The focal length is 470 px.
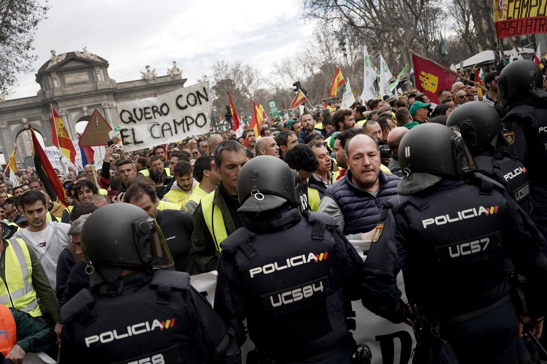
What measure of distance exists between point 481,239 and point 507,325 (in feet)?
1.78

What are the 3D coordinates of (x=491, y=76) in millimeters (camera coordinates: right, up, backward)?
(3527, 1699, -7720)

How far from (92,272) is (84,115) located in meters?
69.9

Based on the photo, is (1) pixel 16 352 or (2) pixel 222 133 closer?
(1) pixel 16 352

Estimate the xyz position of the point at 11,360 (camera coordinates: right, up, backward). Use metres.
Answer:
(-1.82, -1.24, -3.16)

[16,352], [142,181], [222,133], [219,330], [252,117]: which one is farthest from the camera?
[222,133]

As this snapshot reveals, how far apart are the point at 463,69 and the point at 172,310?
122 ft

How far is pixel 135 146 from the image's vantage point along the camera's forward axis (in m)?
9.30

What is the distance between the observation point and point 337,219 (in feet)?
12.2

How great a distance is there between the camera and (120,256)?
7.50 feet

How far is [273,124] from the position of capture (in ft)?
61.7

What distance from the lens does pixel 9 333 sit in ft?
10.9

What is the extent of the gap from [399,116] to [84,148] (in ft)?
28.8

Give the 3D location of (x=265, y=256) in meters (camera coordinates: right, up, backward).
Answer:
(-0.05, -0.40, -2.49)

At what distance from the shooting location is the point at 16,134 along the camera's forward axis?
6817 cm

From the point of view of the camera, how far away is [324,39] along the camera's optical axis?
57782mm

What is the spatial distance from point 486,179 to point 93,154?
37.4 ft

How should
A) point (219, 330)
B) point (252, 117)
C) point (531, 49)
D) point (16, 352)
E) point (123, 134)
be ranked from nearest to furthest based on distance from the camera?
point (219, 330) → point (16, 352) → point (123, 134) → point (252, 117) → point (531, 49)

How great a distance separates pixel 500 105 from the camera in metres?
4.62

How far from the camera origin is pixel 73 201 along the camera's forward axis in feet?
24.5

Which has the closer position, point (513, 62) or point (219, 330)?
point (219, 330)

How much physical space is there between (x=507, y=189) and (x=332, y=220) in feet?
5.61
